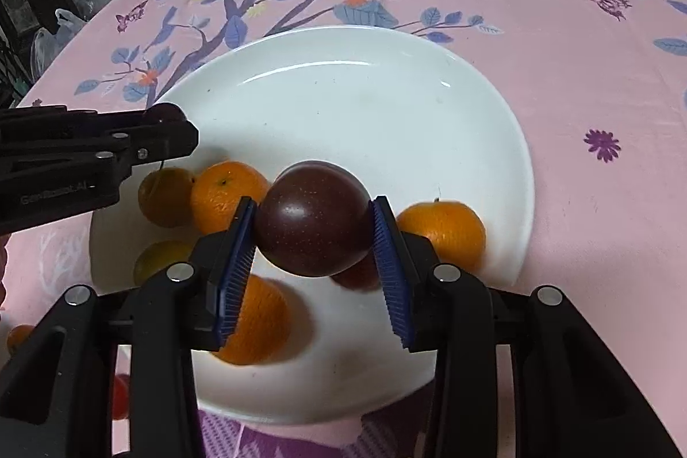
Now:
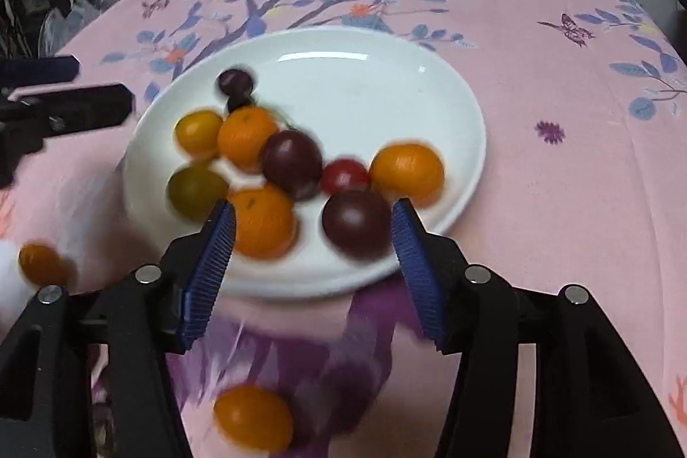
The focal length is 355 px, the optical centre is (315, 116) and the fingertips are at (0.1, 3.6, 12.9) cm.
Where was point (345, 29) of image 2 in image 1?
[340, 27]
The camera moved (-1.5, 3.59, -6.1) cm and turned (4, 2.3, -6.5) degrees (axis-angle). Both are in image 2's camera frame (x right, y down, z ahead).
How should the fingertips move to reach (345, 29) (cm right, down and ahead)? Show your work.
In image 1: (340, 27)
Lens distortion: small
Corrected for the turn = (340, 27) rotated by (-4, -2.3, 6.5) degrees = (334, 56)
Disparity in y = 56 - 29 = 27 px
Pixels from centre = 56 - 116 = -60 px
Depth = (focal length · move down - pixels from centre · move ahead) / disparity = (355 · 3.59 - (-60) · (-6.1)) / 27 = (1274.45 - 366) / 27 = 908.45 / 27 = 33.6 cm
Right of the camera ≈ 2.9 cm
Down from the camera ≈ -8.5 cm
From the fingertips = (right, down, depth) - fingertips = (2.9, -8.5, 33.6) - (0.1, 3.6, 12.9) = (2.8, -12.1, 20.7) cm
Would the fingertips close on that exact spot? no
